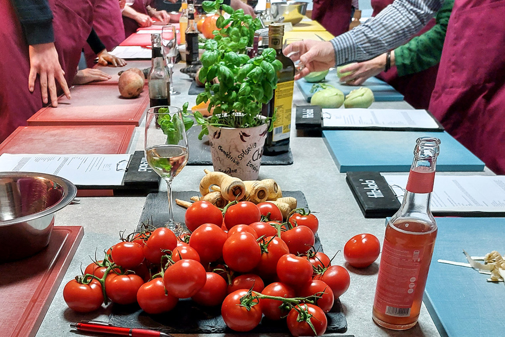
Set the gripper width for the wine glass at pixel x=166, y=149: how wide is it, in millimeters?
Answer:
Around 70 mm across.
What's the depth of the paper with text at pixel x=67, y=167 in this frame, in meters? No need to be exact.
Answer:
About 1.42 m.
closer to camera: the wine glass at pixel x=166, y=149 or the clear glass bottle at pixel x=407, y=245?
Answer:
Should be the clear glass bottle.
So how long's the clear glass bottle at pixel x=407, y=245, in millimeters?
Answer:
Approximately 248 mm.
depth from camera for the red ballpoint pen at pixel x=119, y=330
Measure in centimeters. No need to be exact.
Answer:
92 cm.
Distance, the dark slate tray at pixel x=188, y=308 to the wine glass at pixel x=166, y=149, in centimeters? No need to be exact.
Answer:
Around 27 cm, point to point.
